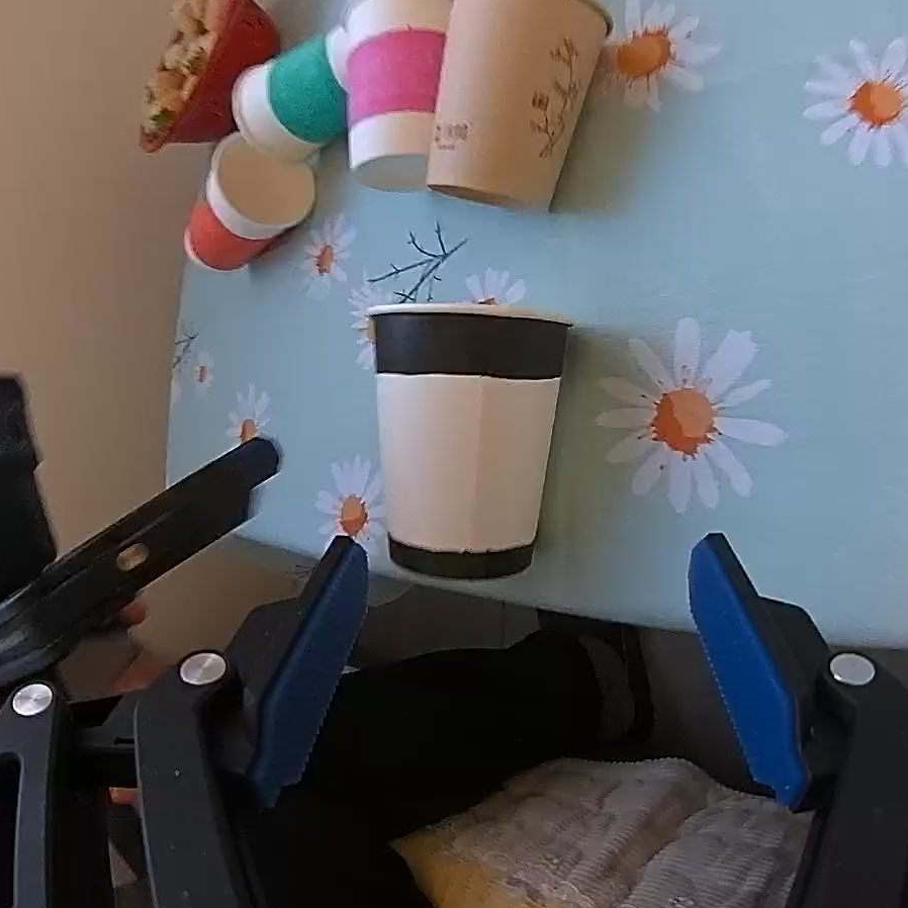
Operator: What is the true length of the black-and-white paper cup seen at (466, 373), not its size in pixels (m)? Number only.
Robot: 0.093
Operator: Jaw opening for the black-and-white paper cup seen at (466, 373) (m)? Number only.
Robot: 0.059
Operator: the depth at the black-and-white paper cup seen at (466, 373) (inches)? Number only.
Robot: 7.7
